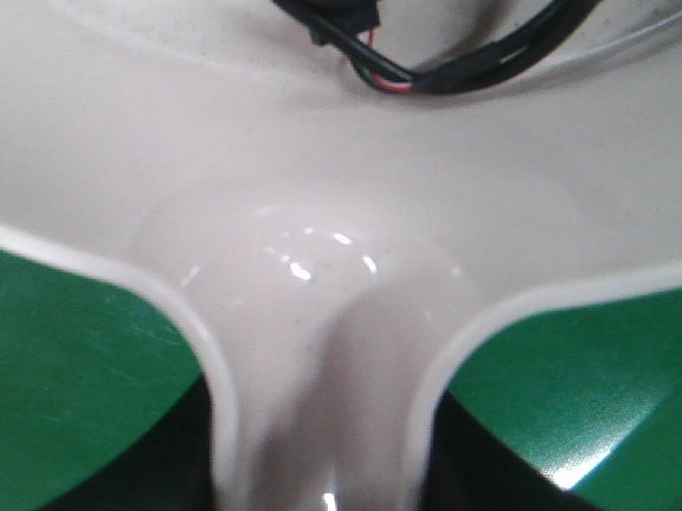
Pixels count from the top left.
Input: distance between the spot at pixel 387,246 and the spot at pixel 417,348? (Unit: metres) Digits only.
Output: 0.020
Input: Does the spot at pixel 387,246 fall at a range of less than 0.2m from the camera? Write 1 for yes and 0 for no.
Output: 1
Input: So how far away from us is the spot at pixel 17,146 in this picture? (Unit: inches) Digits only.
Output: 3.6
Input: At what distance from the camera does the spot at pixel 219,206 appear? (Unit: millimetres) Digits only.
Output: 114
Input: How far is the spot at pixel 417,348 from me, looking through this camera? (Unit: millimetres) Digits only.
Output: 105
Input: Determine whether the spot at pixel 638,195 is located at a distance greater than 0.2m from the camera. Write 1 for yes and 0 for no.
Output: 0
